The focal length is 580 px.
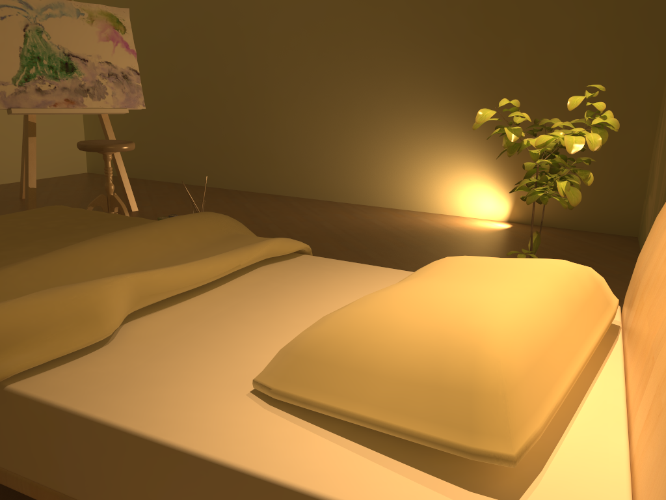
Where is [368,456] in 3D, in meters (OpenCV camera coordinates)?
(0.05, 0.31, 0.85)

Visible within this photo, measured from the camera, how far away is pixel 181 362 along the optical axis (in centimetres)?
113

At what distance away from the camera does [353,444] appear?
882mm

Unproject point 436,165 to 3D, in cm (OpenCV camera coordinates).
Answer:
(81, -66, 450)

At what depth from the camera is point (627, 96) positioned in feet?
12.6

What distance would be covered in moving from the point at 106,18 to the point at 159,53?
4.26 ft

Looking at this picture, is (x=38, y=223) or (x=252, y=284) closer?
(x=252, y=284)

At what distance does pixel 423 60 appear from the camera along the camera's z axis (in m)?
4.37

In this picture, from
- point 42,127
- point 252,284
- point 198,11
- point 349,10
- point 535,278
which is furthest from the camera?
point 42,127

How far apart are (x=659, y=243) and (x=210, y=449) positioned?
1.02m

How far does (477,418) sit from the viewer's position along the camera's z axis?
80cm

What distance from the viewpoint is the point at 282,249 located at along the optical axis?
178cm

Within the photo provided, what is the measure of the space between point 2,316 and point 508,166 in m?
3.84

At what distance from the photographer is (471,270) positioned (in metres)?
1.21

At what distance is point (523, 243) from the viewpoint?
12.3 ft

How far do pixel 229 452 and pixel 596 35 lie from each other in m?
3.96

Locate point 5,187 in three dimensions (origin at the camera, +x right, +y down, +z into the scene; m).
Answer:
(-2.89, -0.55, 5.09)

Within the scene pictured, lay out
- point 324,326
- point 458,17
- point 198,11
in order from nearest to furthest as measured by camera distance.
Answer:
1. point 324,326
2. point 458,17
3. point 198,11

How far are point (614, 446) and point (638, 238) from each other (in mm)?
3489

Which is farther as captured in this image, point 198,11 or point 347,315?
point 198,11

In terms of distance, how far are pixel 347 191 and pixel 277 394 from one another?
3975mm

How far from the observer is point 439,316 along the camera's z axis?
0.96 meters
